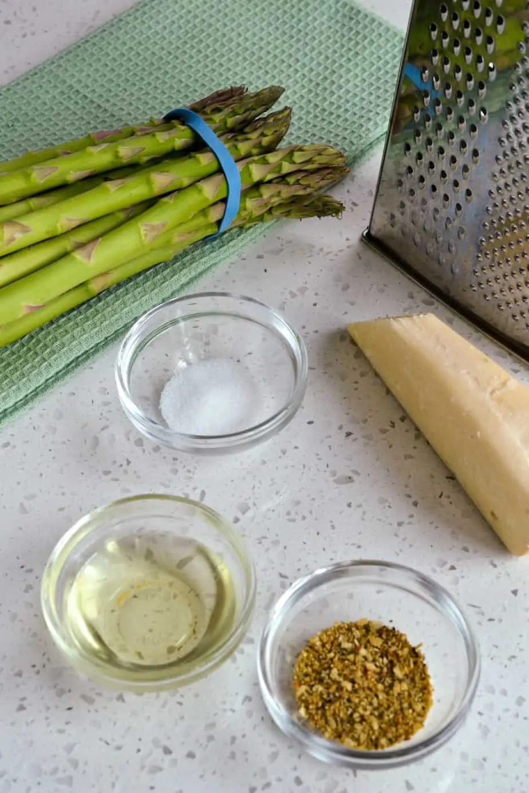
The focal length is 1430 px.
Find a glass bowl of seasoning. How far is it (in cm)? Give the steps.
Location: (368, 665)
Edge pixels: (259, 646), (477, 684)
Apparent span = √((477 - 259)² + (684 - 646)²) = 221 px
True span ≈ 9.0 cm
Distance from the camera = focal length · true span / apparent span = 1430 · 9.0 / 221 = 58.2 cm
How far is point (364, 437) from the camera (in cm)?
65.7
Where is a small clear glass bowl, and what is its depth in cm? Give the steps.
Location: (393, 610)
Edge pixels: (264, 630), (478, 671)
Apparent span = √((478 - 264)² + (671 - 630)²) = 218 px
True span ≈ 9.0 cm
Distance from the camera = focal length · true span / apparent span = 1430 · 9.0 / 218 = 59.0 cm
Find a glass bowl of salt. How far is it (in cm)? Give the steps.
Location: (211, 373)
Edge pixels: (115, 379), (306, 368)
Apparent span = √((306 - 115)² + (379 - 368)²) = 191 px
True span ≈ 9.1 cm
Distance from the camera = focal length · true span / apparent span = 1430 · 9.1 / 191 = 68.1 cm
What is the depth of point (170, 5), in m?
0.838
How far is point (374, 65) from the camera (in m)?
0.804
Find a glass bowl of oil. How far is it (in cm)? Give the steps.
Location: (149, 593)
Edge pixels: (44, 615), (252, 571)
Apparent span = √((252 - 44)² + (615 - 571)²) = 213 px
True span ≈ 8.9 cm
Distance from the camera = focal length · true span / apparent span = 1430 · 8.9 / 213 = 59.8 cm
